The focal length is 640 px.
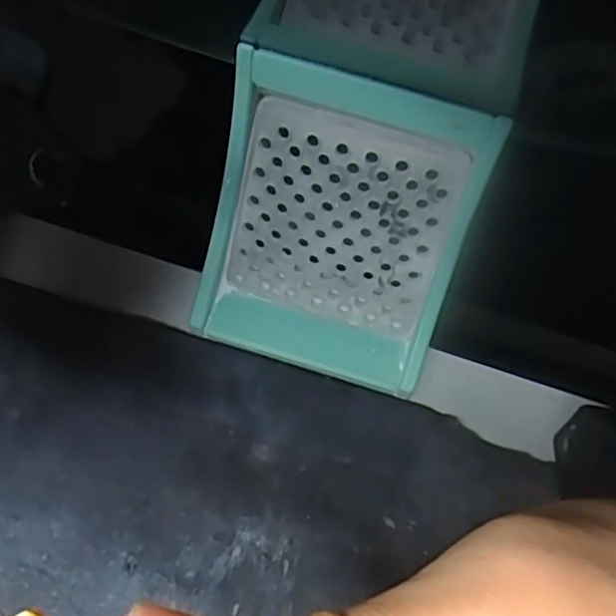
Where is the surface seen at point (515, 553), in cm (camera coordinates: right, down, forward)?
(3.0, 3.5, 9.1)

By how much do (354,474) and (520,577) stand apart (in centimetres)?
11.0

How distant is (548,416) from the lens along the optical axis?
213 mm

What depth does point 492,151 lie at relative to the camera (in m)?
0.171

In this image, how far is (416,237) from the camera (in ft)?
0.632

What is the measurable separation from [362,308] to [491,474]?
2.55 inches

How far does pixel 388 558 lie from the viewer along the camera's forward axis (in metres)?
0.185

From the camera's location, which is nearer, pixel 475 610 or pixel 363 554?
pixel 475 610

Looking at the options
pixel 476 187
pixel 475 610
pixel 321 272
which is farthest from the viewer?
pixel 321 272

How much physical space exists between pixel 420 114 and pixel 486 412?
10.9 cm

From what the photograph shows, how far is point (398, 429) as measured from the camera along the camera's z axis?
201 millimetres

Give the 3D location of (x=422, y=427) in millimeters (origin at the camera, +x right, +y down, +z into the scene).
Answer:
(36, 38, 202)

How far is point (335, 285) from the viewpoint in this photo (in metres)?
0.205

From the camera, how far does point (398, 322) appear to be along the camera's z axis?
0.206 m

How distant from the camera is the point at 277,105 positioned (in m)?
0.182

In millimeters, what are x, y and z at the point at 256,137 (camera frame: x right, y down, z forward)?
(-15, -50, 188)

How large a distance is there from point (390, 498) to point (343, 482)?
0.015 metres

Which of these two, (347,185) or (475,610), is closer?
(475,610)

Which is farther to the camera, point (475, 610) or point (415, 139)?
point (415, 139)

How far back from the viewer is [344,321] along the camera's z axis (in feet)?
0.689

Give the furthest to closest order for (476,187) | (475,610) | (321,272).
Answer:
(321,272) → (476,187) → (475,610)

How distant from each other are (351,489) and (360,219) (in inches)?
3.23
